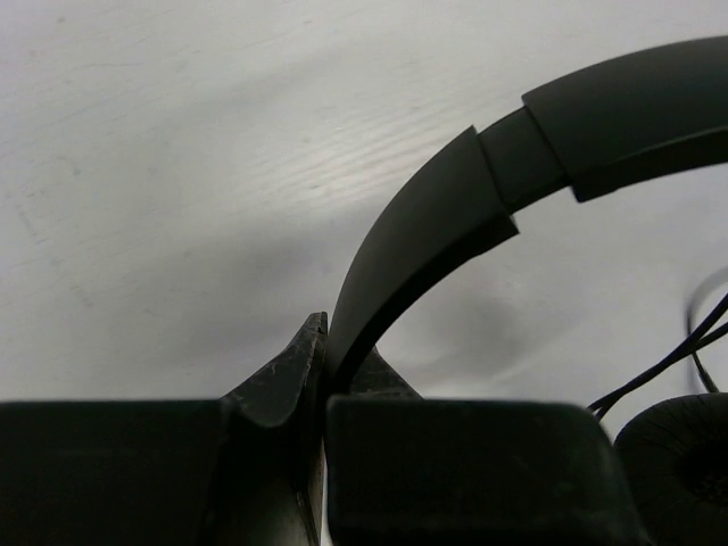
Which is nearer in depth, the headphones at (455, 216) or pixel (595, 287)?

headphones at (455, 216)

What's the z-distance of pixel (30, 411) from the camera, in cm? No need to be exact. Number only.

3

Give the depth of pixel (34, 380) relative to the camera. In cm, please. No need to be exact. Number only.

22

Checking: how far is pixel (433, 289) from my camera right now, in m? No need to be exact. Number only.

0.24

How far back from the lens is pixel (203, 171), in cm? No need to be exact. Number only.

22

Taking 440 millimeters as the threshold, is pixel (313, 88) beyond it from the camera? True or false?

False.

